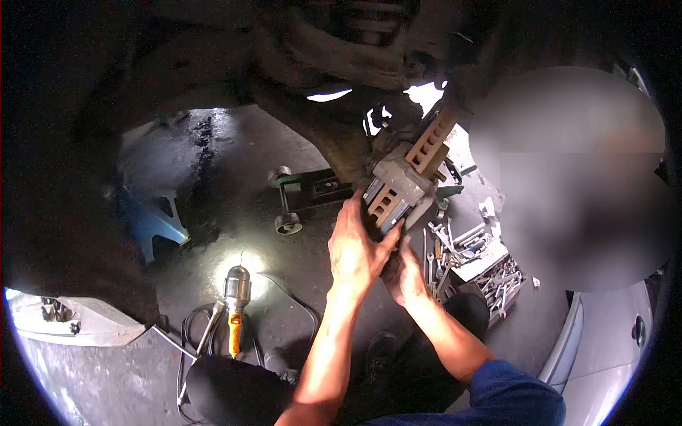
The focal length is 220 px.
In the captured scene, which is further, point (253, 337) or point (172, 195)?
point (172, 195)

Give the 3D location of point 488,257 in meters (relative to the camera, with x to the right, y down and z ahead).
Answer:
(0.778, 0.203, 0.889)

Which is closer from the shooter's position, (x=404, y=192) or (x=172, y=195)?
(x=404, y=192)

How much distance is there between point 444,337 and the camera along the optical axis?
1.068 ft

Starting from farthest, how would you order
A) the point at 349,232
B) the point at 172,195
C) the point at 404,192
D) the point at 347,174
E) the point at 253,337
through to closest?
1. the point at 172,195
2. the point at 253,337
3. the point at 347,174
4. the point at 349,232
5. the point at 404,192

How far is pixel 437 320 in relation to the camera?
329mm

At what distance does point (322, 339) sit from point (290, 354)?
1.344 feet

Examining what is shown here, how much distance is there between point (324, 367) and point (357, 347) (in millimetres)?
450

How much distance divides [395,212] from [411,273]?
0.401 ft

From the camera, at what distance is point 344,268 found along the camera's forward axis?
0.979 feet

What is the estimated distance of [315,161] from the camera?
0.959 metres

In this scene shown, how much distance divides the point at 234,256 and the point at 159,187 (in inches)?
17.36

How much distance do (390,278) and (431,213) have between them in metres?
0.658

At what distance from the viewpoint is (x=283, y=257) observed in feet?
2.476

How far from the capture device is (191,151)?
2.798 ft

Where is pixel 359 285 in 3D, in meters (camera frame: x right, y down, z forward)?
(0.035, 0.093, 0.292)

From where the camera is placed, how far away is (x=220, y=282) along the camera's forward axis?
2.153 ft

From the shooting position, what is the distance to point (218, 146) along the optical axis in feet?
2.955

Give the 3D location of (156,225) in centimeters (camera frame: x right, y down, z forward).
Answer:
(-61.1, 2.7, 57.6)

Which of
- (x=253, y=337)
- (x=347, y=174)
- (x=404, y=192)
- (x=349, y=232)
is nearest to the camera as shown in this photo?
(x=404, y=192)

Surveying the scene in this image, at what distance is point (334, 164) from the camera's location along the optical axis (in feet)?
1.658

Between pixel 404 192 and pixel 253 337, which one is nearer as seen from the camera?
pixel 404 192

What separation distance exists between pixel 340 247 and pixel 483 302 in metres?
0.798
